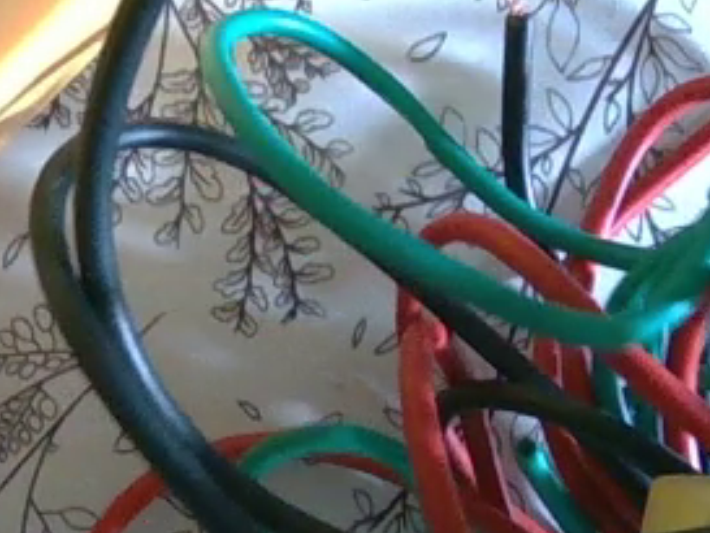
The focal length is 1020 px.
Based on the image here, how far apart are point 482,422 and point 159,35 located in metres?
0.061

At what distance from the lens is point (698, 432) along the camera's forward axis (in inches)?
4.12

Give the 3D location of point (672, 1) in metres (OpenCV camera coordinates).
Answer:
(0.041, -0.035, 0.133)

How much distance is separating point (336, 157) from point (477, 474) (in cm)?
4.2

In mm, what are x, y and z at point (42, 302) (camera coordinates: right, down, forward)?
(-39, 5, 125)

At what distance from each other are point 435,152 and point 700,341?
3.8cm

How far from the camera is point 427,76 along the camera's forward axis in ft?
0.425

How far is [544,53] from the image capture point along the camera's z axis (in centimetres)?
13.1

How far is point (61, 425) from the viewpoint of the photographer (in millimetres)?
126

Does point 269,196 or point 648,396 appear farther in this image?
point 269,196

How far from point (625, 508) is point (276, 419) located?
0.042 meters

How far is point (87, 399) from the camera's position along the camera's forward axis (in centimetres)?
12.6

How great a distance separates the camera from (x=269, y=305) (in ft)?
0.420

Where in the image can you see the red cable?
[430, 430]

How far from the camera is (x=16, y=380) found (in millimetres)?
125

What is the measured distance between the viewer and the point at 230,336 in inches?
5.03

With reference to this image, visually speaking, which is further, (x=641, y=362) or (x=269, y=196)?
(x=269, y=196)

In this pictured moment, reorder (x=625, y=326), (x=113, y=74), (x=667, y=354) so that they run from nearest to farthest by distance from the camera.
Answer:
(x=113, y=74)
(x=625, y=326)
(x=667, y=354)
